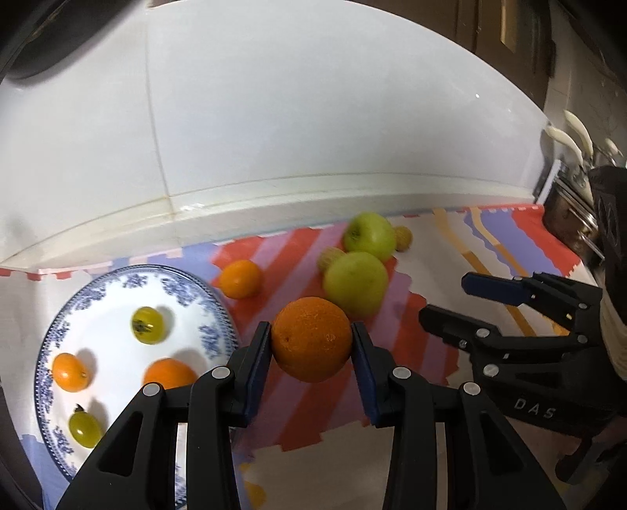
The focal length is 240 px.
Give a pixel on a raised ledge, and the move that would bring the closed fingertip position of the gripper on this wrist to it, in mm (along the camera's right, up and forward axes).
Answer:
(274, 196), offset (-35, 104, 98)

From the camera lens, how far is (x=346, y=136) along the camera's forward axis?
208 mm

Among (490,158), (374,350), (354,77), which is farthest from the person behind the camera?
(490,158)

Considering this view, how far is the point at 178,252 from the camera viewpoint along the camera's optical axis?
0.213 metres

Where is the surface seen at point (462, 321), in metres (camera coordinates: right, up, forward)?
(0.086, -0.031, 0.115)

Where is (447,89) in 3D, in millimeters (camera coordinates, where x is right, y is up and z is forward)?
(155, 201, 184)

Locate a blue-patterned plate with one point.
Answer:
(59, 334)

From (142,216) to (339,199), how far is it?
0.664 ft

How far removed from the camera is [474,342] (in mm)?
100

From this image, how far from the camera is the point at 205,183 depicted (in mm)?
199

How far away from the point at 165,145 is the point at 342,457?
26.7 centimetres

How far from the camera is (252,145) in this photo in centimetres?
18.9

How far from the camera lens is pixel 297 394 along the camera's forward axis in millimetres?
143

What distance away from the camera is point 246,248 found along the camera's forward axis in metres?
0.227

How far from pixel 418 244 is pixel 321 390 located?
0.196 metres

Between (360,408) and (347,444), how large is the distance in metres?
0.027

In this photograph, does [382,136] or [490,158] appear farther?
[490,158]

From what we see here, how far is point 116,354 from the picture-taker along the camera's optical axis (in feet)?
0.455

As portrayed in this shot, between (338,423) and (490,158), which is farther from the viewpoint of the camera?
(490,158)
